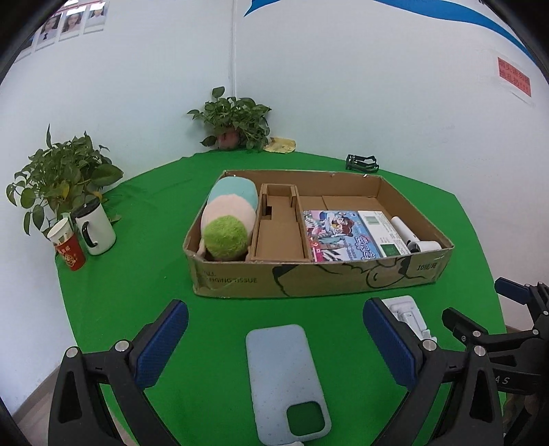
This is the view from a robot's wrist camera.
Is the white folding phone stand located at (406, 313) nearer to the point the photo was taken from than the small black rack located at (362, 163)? yes
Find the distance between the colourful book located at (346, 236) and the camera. I'd say 35.3 cm.
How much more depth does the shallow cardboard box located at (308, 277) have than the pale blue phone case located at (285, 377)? Close to 8.2 cm.
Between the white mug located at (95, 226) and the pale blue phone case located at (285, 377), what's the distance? Straight line: 46.4 cm.
